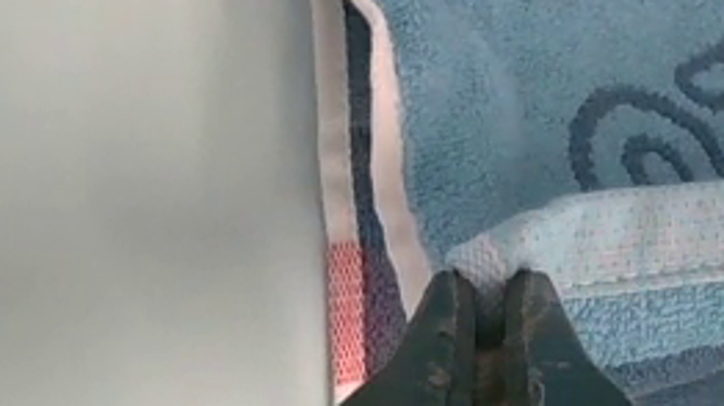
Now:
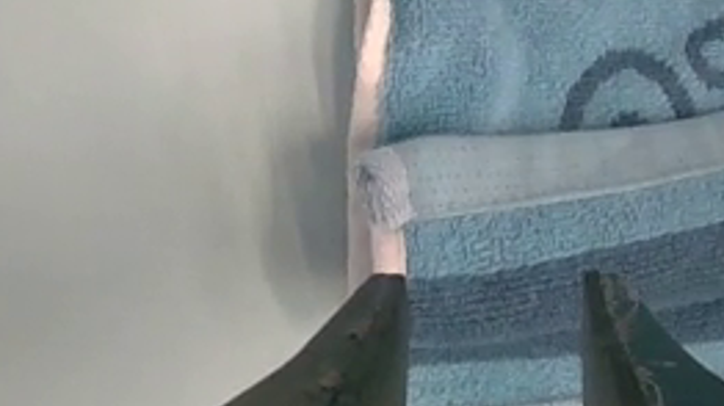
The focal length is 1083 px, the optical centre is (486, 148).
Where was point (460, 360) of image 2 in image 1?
out of view
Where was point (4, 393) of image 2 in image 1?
out of view
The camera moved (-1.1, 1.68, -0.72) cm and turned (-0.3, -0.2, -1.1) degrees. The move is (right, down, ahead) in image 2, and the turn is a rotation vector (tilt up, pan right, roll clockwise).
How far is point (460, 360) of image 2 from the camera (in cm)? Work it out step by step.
Same point in image 1: out of view, so can't triangulate
Depth ≈ 21.1 cm
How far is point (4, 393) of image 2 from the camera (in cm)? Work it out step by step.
Same point in image 1: out of view, so can't triangulate
Depth ≈ 17.6 cm
